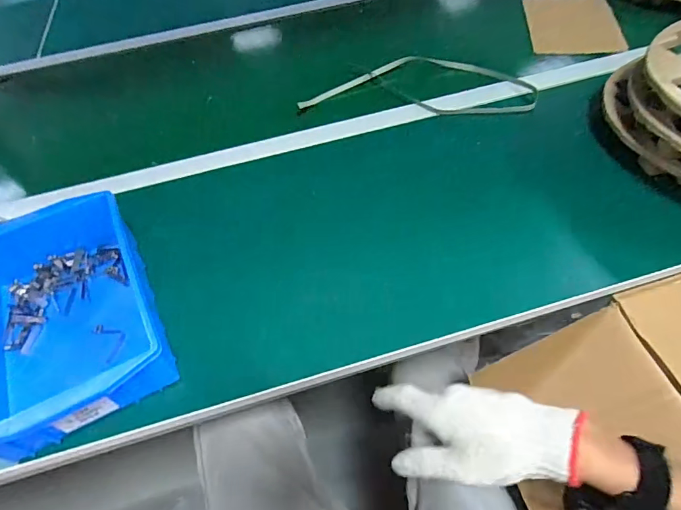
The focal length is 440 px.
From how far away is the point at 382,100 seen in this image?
71.9cm

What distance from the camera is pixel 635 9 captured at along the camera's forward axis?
0.798 meters

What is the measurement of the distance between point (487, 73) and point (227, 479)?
69.2 cm

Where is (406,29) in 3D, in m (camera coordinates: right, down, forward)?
(0.131, -0.446, 0.873)

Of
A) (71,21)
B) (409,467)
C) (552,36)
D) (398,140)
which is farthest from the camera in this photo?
(71,21)

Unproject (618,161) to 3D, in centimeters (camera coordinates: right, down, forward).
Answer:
(35.6, -12.0, 57.0)

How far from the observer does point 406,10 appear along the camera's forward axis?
0.866m

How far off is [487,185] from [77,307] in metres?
0.577

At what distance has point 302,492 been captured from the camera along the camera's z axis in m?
0.501

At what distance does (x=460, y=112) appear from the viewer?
0.677m

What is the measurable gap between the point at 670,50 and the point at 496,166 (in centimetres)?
23.7

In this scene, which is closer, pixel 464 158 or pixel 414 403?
pixel 414 403

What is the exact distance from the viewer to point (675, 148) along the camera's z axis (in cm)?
50.9

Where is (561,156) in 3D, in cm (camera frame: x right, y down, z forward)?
(30.8, -13.7, 62.1)

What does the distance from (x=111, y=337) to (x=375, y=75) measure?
22.24 inches

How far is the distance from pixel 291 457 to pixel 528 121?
1.853 feet

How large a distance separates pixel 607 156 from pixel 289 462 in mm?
558

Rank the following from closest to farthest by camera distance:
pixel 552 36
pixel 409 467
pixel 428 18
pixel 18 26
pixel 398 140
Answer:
1. pixel 409 467
2. pixel 398 140
3. pixel 552 36
4. pixel 428 18
5. pixel 18 26

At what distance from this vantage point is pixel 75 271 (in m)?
0.523

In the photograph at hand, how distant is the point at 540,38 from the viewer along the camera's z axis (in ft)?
2.562

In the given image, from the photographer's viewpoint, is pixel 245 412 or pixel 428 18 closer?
pixel 245 412

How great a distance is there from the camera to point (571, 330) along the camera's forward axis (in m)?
0.479

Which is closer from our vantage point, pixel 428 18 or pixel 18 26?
pixel 428 18
